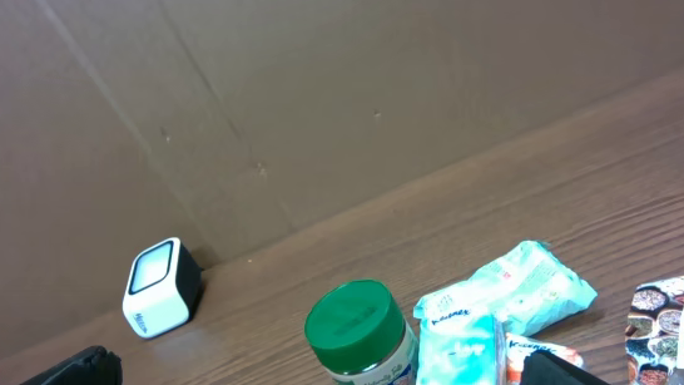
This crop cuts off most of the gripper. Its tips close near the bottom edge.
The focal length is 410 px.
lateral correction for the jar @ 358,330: right
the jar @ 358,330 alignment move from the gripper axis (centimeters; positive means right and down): 1.9, 9.9
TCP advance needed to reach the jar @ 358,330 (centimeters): 13.3
